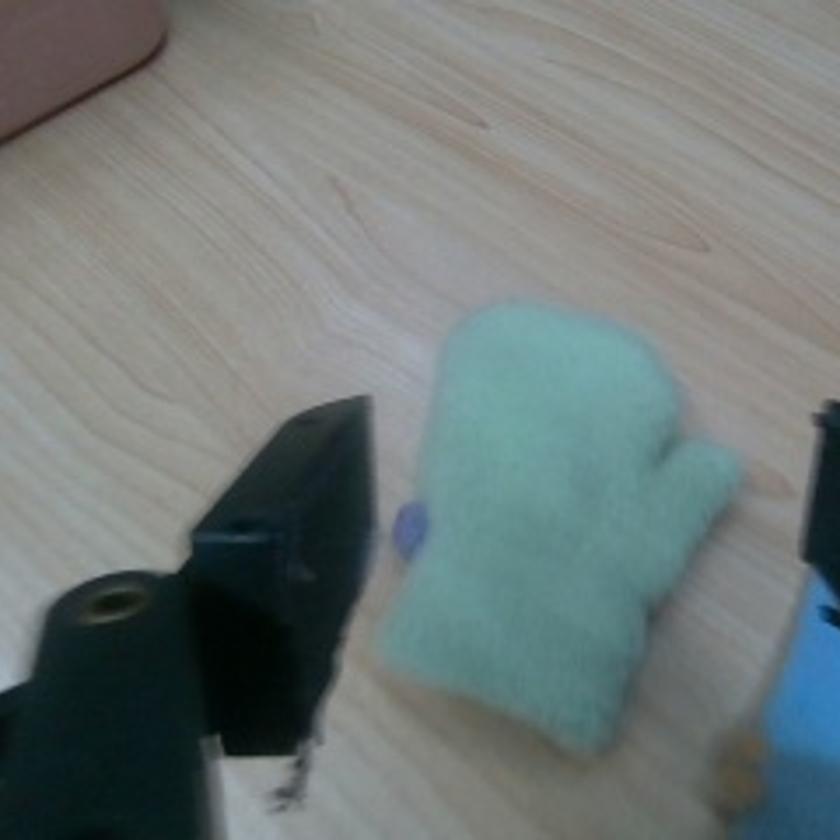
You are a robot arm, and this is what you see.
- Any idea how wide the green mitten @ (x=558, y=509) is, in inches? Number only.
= 2.9
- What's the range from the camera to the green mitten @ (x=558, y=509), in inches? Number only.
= 7.7
